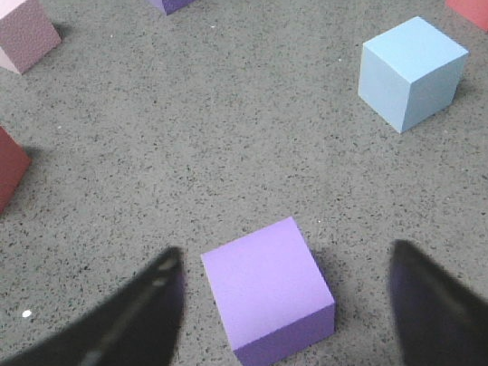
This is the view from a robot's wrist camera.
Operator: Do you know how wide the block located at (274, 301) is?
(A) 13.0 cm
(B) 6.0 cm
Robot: B
